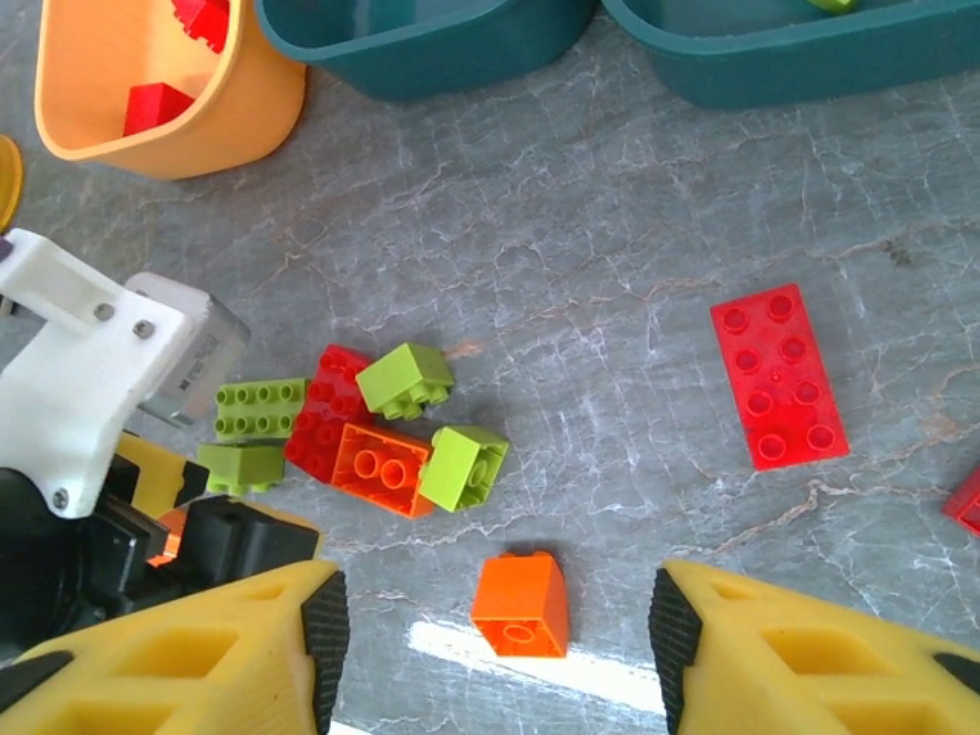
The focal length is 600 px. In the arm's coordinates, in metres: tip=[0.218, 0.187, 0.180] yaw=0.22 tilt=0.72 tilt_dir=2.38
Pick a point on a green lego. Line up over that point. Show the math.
Green lego: at (457, 478)
Where the gripper would land: (678, 497)
Gap right in the picture ≈ -0.084 m
Gap up in the picture ≈ 0.008 m
Picture right, in the arm's axes = (cos(yaw), sin(yaw)) = (cos(0.22), sin(0.22)) = (0.976, 0.218)
Picture up, in the arm's axes = (-sin(yaw), cos(yaw)) = (-0.218, 0.976)
Move = gap right * picture right + gap up * picture up = -0.084 * (0.976, 0.218) + 0.008 * (-0.218, 0.976) = (-0.084, -0.011) m
Target = tip + move = (0.218, 0.187) + (-0.084, -0.011) = (0.134, 0.176) m
Length of the move = sqrt((-0.084)^2 + (-0.011)^2) = 0.085 m
Already lined up (within 0.02 m)? 0.085 >= 0.02, so no
